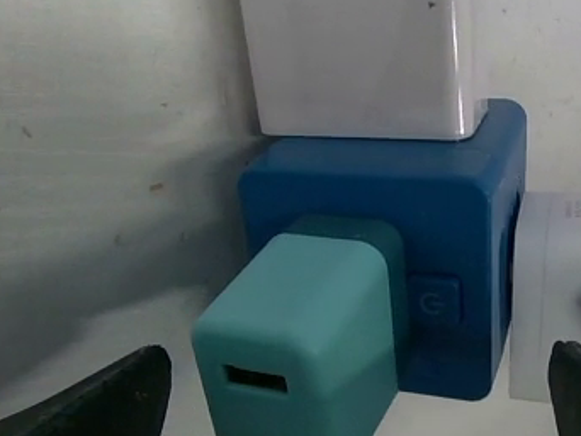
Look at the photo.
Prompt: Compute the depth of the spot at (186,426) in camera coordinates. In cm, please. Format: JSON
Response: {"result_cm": 19.2}

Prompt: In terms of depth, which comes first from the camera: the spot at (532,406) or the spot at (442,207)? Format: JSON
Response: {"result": "spot at (442,207)"}

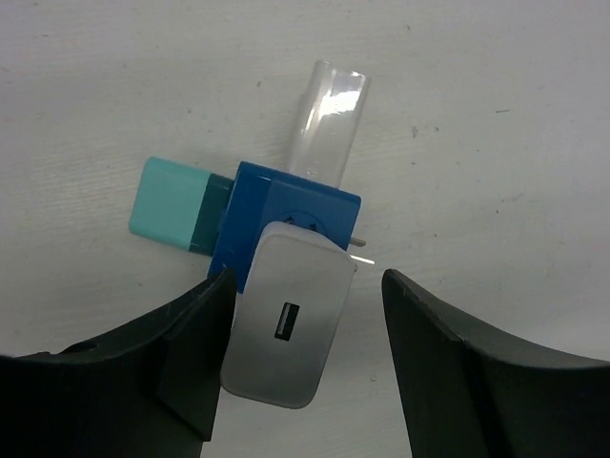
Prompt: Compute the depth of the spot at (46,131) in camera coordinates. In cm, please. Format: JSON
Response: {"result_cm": 20.9}

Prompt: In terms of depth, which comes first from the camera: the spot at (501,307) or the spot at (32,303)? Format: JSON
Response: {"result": "spot at (32,303)"}

